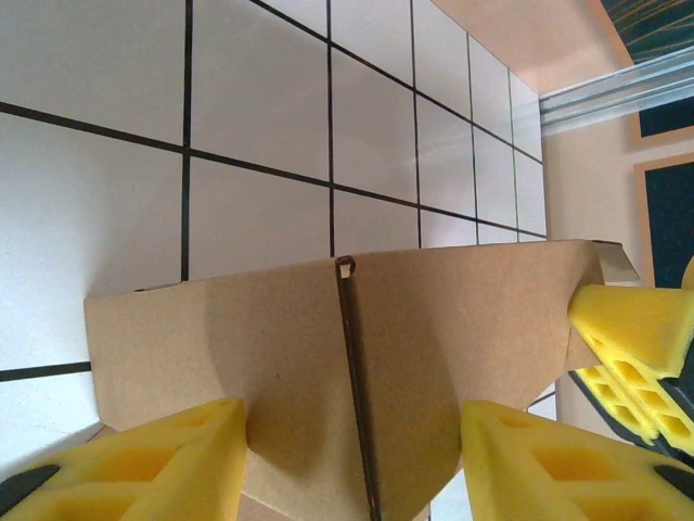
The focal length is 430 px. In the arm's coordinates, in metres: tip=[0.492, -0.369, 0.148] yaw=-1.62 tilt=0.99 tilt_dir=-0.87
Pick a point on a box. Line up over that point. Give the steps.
Box: pixel (355, 355)
Spot straight below the gripper: (351, 419)
Error right in the picture ≈ -0.016 m
Error up in the picture ≈ 0.015 m
Picture right, in the arm's axes = (cos(yaw), sin(yaw)) = (cos(-1.62), sin(-1.62)) = (-0.049, -0.999)
Picture up, in the arm's axes = (-sin(yaw), cos(yaw)) = (0.999, -0.049)
Move = error right × picture right + error up × picture up = -0.016 × (-0.049, -0.999) + 0.015 × (0.999, -0.049) = (0.016, 0.015) m
Target = tip + move = (0.492, -0.369) + (0.016, 0.015) = (0.508, -0.354) m
Length of the move = √(0.016² + 0.015²) = 0.022 m
Lined up before moving (within 0.02 m)? 0.022 ≥ 0.02, so no
